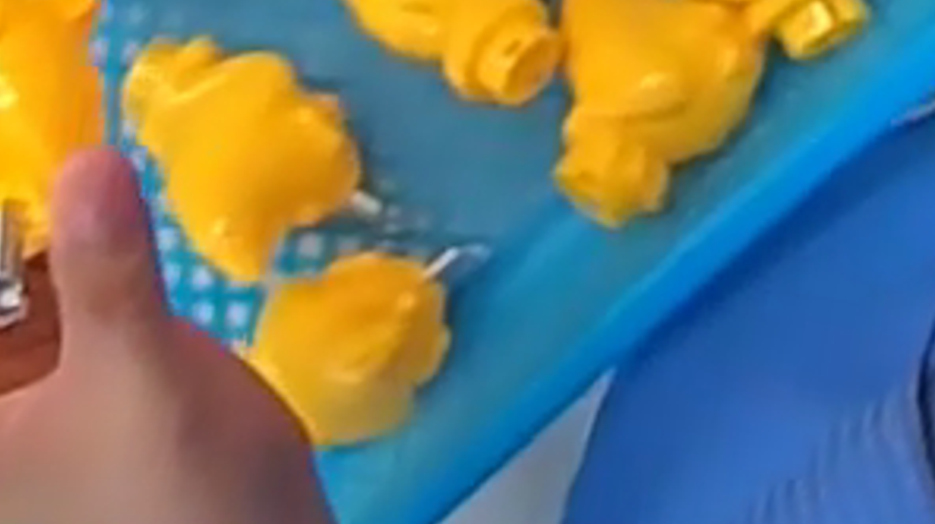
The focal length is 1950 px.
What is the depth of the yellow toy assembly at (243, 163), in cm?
52.9
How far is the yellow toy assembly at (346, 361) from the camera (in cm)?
52.3
